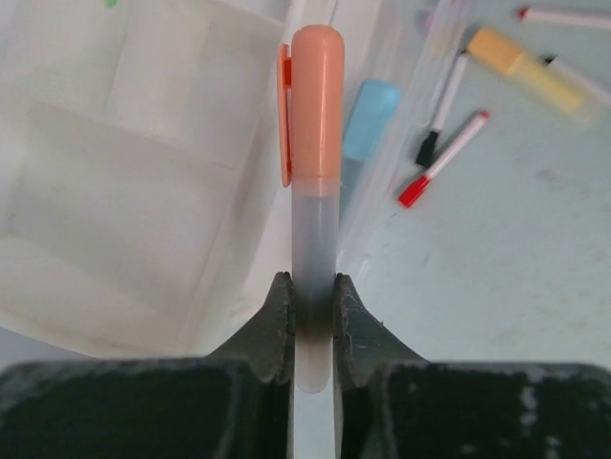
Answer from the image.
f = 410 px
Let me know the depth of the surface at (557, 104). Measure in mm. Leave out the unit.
324
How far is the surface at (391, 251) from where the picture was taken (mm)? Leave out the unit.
379
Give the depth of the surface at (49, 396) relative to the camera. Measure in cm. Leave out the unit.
3.3
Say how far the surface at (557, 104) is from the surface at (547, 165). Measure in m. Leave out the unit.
0.050
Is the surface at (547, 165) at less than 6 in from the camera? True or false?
False.
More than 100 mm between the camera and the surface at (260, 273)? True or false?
True.
